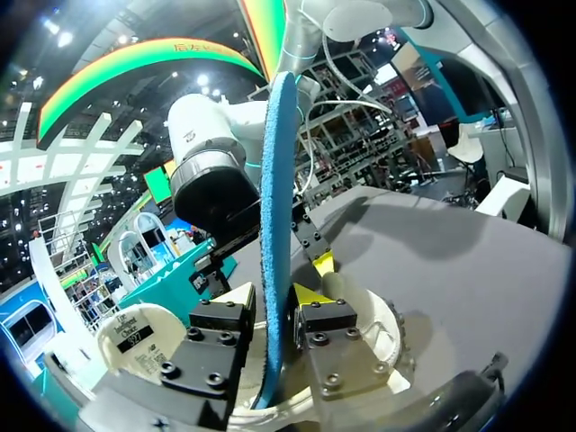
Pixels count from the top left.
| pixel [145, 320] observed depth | 10.6 cm |
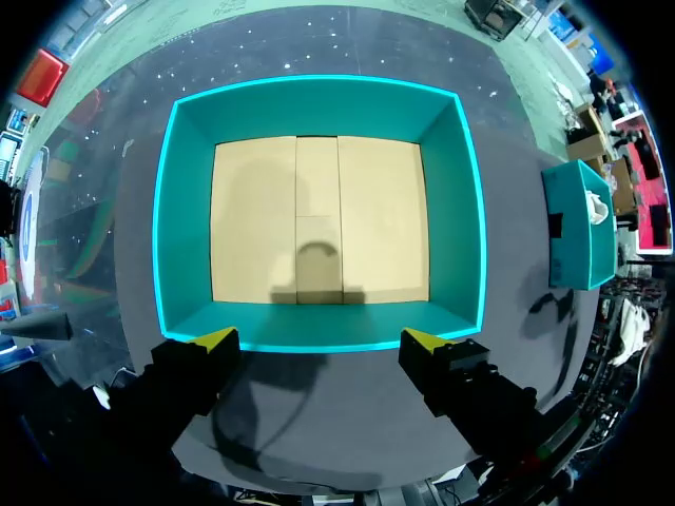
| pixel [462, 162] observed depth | 22.5 cm |
